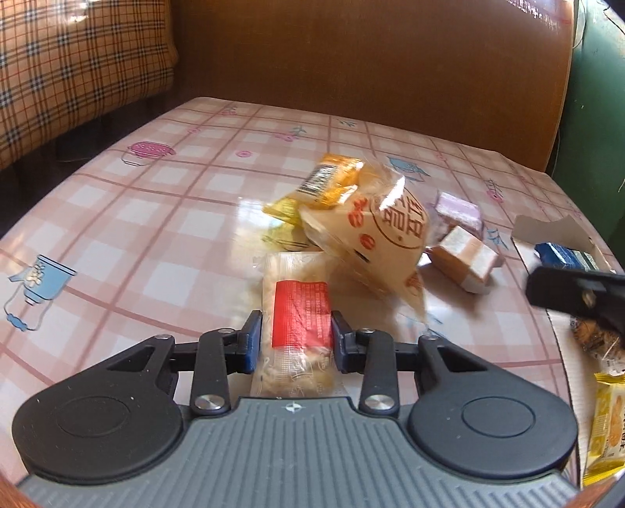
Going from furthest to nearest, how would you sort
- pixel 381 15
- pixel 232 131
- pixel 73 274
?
pixel 381 15 → pixel 232 131 → pixel 73 274

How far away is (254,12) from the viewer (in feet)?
2.45

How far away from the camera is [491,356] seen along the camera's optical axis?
0.17 meters

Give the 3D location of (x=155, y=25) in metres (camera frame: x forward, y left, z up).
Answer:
(0.585, 0.451, 0.667)

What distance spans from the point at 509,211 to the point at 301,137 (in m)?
0.32

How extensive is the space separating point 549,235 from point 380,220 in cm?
27.8

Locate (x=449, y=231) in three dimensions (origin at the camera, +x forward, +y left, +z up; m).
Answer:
(0.247, -0.136, 0.015)

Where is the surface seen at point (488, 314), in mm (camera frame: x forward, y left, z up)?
(196, -151, -55)

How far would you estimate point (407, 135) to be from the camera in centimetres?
47.9

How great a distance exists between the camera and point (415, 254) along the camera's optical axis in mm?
163

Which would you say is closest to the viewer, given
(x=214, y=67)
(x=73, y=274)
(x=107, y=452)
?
(x=107, y=452)

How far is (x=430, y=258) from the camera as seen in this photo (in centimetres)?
23.3

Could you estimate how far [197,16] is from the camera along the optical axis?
74.0cm

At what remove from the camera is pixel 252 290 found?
0.647 ft

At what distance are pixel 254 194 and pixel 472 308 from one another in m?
0.23

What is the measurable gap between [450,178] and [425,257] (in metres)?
0.20

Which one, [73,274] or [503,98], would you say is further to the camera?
[503,98]

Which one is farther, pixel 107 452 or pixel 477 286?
pixel 477 286

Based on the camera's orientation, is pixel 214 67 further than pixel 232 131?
Yes

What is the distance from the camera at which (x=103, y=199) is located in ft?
0.83

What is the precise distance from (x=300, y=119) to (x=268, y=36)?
61.3 centimetres

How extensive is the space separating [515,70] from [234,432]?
1180mm

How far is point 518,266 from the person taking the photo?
24.4cm
